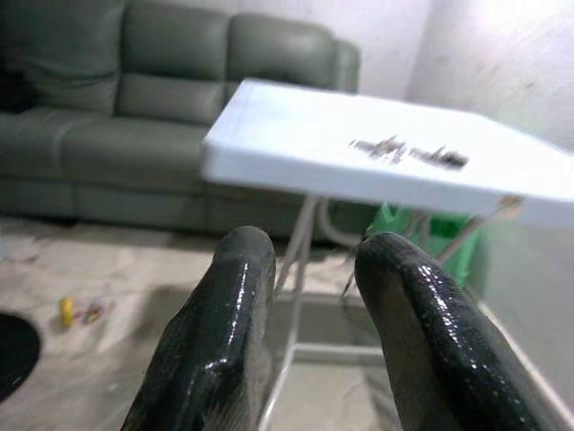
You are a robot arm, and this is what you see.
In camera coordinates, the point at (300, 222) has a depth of 81 centimetres.
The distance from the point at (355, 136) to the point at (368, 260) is 51 centimetres.
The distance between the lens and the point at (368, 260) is 10 centimetres.
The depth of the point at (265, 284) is 8 centimetres.
